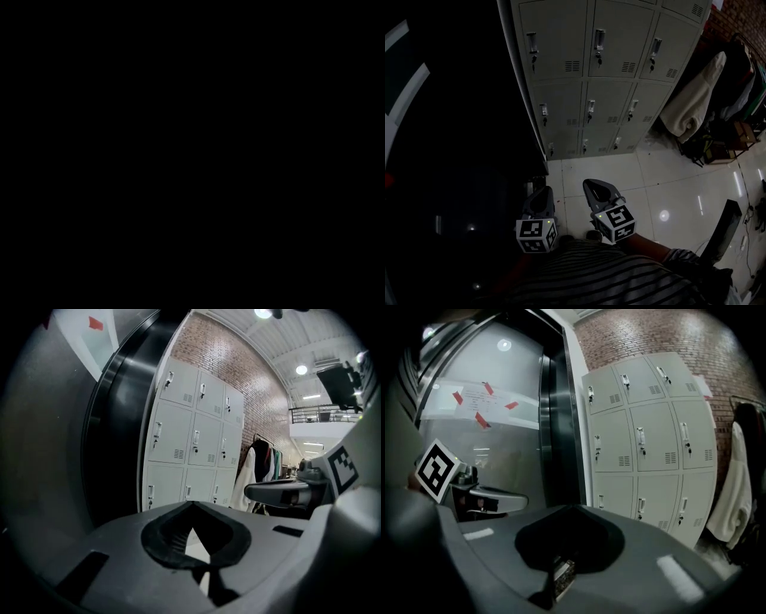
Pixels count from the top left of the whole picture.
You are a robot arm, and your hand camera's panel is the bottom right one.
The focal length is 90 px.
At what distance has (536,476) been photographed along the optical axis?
54.8cm

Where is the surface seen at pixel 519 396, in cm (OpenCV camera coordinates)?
(-36.7, -41.7, 45.2)

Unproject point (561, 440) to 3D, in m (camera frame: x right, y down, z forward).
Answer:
(-0.102, -0.133, 0.598)

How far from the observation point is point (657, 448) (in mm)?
418

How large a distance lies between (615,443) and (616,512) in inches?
19.51

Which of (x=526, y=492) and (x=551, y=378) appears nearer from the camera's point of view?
(x=526, y=492)

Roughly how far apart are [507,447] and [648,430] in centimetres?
81.4

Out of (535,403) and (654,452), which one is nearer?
(654,452)

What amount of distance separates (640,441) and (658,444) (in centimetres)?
11.0

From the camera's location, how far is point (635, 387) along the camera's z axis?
0.443 m

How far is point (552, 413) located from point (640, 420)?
619mm

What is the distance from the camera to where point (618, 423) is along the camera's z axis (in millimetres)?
541

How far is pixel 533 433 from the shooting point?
54.3 centimetres

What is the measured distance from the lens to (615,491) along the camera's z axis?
0.576m

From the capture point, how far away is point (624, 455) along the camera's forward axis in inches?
21.02

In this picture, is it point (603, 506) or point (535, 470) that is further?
point (603, 506)

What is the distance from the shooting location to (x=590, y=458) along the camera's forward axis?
72.3 centimetres
